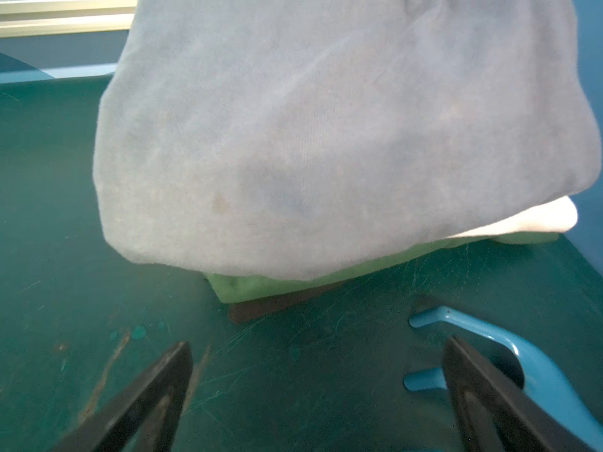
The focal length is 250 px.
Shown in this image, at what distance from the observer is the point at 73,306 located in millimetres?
173

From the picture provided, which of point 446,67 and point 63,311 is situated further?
point 63,311

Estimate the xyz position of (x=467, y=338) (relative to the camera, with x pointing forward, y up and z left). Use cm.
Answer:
(16.0, -6.6, -10.4)

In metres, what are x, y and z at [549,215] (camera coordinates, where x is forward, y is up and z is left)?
(0.140, 0.006, -0.141)

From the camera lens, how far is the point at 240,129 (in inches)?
4.41

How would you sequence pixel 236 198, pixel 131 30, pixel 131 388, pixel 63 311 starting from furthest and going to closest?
pixel 63 311
pixel 131 30
pixel 236 198
pixel 131 388

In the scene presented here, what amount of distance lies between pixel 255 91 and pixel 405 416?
0.575 feet

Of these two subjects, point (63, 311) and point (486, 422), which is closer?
point (486, 422)

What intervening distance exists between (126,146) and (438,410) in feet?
0.66

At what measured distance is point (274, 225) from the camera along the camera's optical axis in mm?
113

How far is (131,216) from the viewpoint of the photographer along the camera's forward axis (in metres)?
0.11

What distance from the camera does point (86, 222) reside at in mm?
211

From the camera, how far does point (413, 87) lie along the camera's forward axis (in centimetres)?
11.4

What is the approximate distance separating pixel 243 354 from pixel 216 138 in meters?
0.12

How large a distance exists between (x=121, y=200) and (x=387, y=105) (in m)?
0.13

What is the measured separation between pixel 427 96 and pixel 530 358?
141 mm

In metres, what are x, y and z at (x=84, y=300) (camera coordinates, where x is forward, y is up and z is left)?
(0.175, -0.046, 0.144)

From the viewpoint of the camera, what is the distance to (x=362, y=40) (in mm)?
120

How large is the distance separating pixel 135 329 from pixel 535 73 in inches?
9.94

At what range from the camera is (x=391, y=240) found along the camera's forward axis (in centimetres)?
11.7

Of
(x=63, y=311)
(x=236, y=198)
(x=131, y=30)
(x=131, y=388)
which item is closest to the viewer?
(x=131, y=388)

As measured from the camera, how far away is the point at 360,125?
11.3 cm
